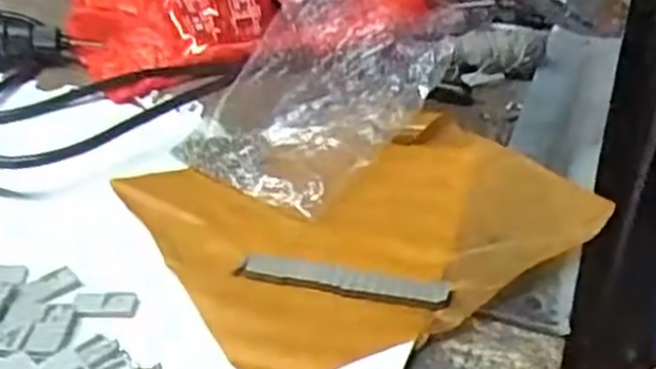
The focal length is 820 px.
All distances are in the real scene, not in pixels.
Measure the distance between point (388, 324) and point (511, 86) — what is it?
0.269 meters

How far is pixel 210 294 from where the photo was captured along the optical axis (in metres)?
0.368

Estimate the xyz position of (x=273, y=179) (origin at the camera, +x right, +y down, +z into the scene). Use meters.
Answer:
(-0.029, -0.003, 0.440)

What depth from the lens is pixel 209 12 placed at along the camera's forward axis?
1.937 feet

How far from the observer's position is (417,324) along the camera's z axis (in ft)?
1.145

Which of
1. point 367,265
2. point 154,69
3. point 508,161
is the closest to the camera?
point 367,265

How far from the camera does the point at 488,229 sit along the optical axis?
403mm

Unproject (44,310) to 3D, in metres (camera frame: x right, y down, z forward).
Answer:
(-0.122, 0.055, 0.361)

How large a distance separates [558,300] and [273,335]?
0.128 metres

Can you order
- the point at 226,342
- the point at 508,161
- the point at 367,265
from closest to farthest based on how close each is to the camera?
the point at 226,342 → the point at 367,265 → the point at 508,161

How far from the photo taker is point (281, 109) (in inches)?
19.80

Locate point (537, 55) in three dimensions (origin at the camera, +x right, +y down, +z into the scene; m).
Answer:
(0.143, -0.088, 0.556)

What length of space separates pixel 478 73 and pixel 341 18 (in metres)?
0.122

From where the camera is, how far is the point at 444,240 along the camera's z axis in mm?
404

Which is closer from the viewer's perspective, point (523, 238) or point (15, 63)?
point (523, 238)

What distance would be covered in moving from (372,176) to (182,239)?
10.7 cm

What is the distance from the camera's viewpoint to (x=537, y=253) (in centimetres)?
37.5

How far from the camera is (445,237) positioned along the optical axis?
1.329 ft

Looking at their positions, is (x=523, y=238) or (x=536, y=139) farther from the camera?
(x=536, y=139)

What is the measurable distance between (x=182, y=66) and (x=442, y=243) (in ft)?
0.825

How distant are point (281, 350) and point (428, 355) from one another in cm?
6.3

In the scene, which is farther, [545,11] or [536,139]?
[545,11]

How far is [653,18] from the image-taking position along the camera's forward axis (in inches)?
29.76
